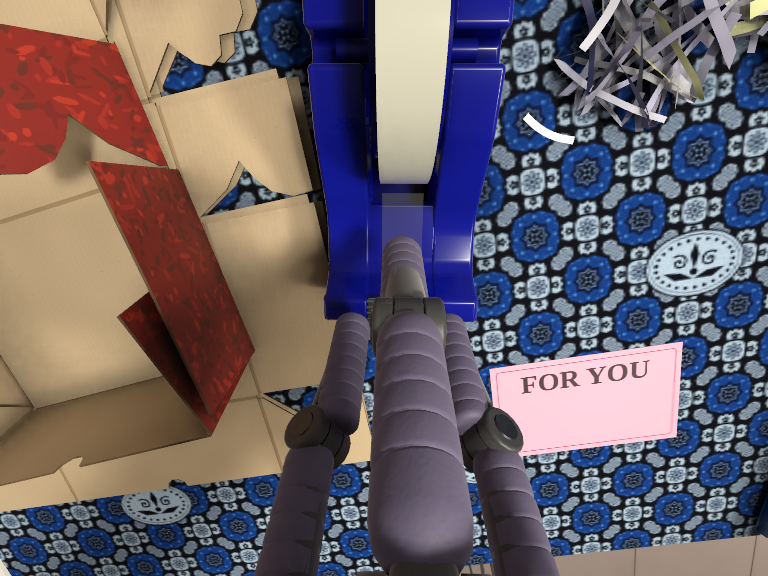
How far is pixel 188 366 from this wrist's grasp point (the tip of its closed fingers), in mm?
106

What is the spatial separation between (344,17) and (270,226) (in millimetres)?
122

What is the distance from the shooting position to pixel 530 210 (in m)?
0.21

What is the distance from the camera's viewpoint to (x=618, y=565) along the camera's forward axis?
4.204 feet

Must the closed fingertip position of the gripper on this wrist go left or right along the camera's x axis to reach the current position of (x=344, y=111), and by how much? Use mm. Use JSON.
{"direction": "left", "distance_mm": 22}

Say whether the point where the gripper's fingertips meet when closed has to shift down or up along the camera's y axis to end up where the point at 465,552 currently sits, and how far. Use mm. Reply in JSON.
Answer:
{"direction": "down", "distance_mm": 19}

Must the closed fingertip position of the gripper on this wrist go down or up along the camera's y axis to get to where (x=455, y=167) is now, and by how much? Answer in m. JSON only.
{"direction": "up", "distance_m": 0.065}

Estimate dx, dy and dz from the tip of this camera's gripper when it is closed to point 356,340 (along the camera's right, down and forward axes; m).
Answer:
(-0.016, 0.007, -0.001)

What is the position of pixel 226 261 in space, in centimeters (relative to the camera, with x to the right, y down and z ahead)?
(-9.9, -1.7, 22.4)

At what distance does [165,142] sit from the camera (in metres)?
0.20

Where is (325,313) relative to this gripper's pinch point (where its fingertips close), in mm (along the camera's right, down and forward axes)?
(-35, 0, 46)

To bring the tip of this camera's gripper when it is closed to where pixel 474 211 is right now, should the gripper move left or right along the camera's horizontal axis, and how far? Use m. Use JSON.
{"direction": "right", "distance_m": 0.038}

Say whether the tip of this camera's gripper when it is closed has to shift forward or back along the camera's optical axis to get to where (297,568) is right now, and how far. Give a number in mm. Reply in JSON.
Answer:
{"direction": "back", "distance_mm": 54}

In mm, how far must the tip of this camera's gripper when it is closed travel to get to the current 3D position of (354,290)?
51

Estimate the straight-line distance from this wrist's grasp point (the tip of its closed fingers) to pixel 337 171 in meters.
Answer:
0.07

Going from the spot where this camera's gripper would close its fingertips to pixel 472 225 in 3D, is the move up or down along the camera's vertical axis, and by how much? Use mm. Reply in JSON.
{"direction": "up", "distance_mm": 43}

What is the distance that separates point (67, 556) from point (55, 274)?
25.7 cm

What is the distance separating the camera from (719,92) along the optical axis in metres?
0.20

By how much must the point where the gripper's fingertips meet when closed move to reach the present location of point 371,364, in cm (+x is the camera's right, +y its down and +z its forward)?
(-1.5, 4.0, 11.6)

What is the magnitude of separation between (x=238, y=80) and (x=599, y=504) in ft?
1.25
